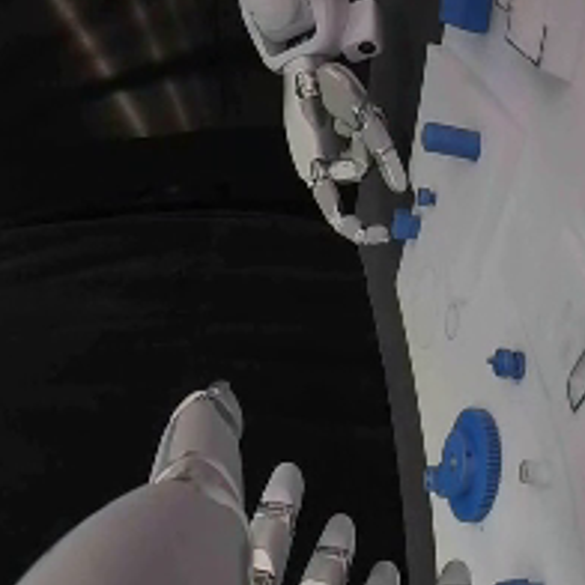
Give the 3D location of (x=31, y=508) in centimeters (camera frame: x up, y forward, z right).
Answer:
(-23.6, 46.7, -37.1)

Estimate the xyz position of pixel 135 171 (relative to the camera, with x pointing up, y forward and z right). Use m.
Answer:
(0.252, 0.968, -0.362)

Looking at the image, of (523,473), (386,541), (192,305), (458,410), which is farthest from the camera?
(192,305)

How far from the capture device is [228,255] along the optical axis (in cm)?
85.7

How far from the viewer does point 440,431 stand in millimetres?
292

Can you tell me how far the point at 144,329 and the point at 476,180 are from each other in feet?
1.994

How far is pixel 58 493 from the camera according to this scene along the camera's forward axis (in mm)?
487

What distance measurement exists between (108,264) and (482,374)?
0.813m

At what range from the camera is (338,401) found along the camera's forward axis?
2.222 ft

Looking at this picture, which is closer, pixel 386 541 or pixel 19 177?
pixel 386 541

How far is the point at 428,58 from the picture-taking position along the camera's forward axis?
314 mm

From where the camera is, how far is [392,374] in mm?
430

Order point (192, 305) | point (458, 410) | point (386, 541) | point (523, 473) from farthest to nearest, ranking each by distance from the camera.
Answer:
point (192, 305) → point (386, 541) → point (458, 410) → point (523, 473)

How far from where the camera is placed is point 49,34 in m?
0.781

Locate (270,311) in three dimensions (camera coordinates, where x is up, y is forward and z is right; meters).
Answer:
(-0.028, 0.768, -0.041)

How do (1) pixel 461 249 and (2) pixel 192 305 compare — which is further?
(2) pixel 192 305

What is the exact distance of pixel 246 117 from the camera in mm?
936

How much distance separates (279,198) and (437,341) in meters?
0.787

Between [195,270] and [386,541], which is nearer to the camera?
[386,541]

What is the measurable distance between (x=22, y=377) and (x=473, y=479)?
0.740m

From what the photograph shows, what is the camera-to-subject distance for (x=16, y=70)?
2.677 ft

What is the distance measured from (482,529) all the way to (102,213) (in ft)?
3.459

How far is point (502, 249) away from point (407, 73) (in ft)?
0.702
